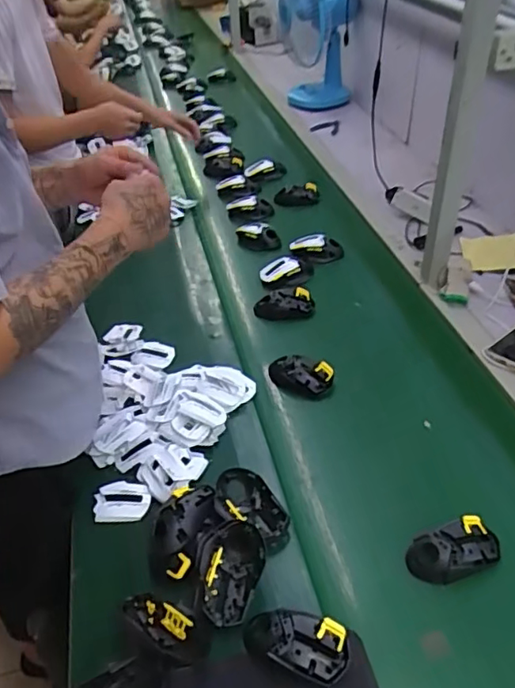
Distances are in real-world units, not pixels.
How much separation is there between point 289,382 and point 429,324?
320 millimetres

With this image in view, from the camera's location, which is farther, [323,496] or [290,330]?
[290,330]

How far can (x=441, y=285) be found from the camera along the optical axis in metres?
1.19

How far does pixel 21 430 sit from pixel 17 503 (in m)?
0.16

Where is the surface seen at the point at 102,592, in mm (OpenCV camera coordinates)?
(-196, 314, 704)

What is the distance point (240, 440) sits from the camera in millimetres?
901

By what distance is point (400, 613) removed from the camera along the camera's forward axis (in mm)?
692

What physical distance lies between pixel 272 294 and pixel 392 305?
25.0cm

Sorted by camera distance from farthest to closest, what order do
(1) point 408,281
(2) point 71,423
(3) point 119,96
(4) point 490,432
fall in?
(3) point 119,96 > (1) point 408,281 > (4) point 490,432 > (2) point 71,423

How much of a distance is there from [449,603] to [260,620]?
0.24m

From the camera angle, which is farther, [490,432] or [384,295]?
[384,295]

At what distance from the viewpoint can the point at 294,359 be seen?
39.48 inches

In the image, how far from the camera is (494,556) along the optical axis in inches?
27.57

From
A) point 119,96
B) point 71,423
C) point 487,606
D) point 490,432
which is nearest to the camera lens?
point 487,606

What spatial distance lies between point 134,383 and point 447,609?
62.3 cm

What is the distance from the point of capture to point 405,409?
94.3 centimetres

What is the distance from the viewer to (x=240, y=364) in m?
1.06

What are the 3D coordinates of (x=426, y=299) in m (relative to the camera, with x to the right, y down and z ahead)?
(0.345, -0.090, 1.156)

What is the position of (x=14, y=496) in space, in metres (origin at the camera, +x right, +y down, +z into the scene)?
(-0.357, 0.225, 0.827)

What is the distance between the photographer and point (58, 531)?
0.84 m

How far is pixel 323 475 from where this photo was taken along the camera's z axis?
0.85m

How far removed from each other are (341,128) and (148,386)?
4.713 feet

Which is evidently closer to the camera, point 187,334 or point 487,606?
point 487,606
